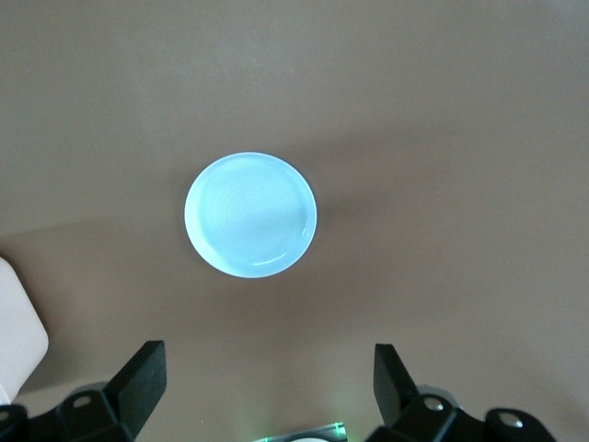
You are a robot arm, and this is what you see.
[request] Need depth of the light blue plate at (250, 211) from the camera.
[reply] 20.2 in
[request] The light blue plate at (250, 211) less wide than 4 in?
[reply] no
